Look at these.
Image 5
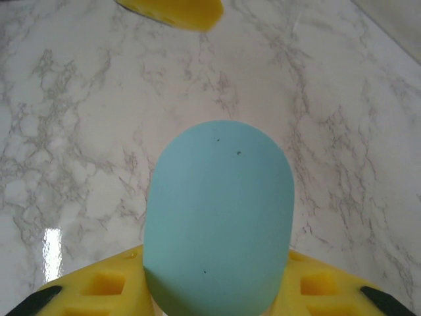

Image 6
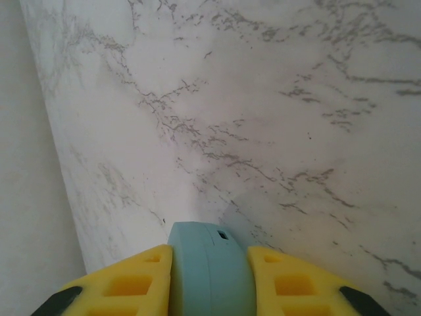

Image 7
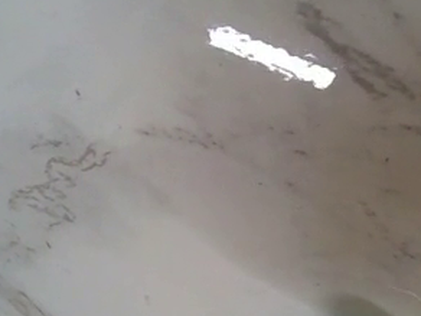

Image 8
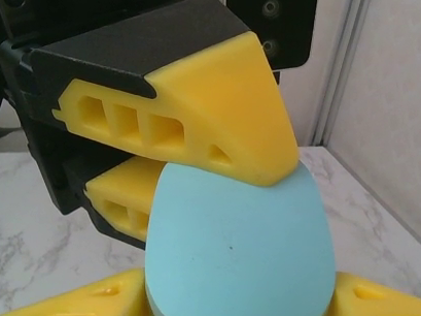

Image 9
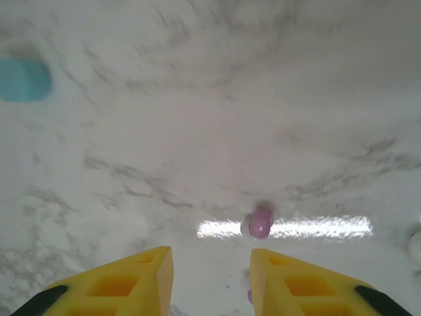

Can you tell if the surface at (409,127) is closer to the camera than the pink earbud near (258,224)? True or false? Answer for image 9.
True

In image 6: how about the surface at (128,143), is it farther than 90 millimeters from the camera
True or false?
True

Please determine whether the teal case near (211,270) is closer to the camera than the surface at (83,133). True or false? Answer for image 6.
True

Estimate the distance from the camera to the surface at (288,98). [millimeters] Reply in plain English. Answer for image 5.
From the lens, the surface at (288,98) is about 380 millimeters away.

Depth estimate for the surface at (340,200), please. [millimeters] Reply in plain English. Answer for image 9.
From where the picture was taken, the surface at (340,200) is about 169 millimeters away.

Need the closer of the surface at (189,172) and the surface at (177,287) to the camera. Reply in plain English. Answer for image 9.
When the surface at (189,172) and the surface at (177,287) are compared by distance to the camera, the closer is the surface at (189,172).

